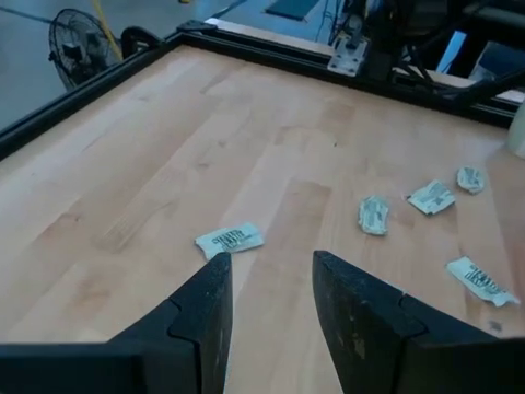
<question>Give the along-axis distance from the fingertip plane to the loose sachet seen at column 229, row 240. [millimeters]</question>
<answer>Roughly 207 mm ahead of the tips.</answer>
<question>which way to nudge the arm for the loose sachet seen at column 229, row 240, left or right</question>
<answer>From what I can see, left.</answer>
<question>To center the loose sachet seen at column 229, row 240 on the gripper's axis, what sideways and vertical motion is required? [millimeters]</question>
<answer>Move 18 mm to the left and 95 mm down.</answer>
